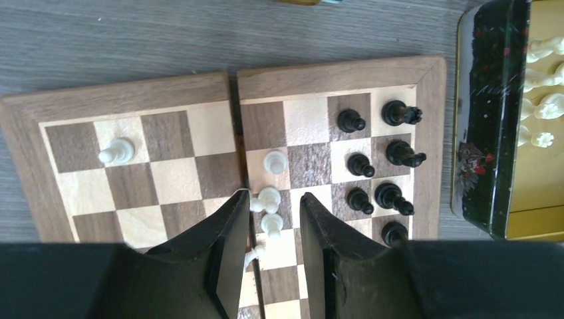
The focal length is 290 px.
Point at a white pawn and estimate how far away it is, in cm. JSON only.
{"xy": [118, 154], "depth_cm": 17.8}
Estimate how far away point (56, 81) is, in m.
0.20
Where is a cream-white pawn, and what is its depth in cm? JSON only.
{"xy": [541, 139], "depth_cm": 20.8}
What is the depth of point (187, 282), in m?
0.05
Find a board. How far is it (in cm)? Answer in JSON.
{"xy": [132, 203], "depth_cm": 19.6}
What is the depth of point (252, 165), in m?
0.20
